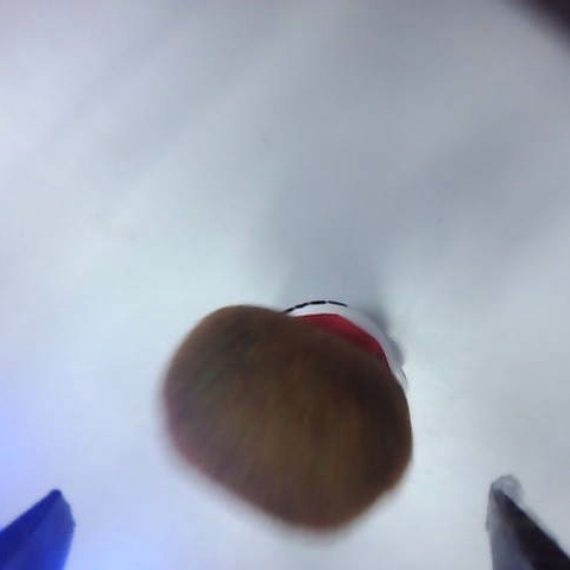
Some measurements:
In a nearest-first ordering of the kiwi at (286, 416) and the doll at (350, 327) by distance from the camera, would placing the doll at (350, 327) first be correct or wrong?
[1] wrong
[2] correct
1
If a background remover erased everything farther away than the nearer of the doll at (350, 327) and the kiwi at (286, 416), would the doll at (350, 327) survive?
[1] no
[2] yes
1
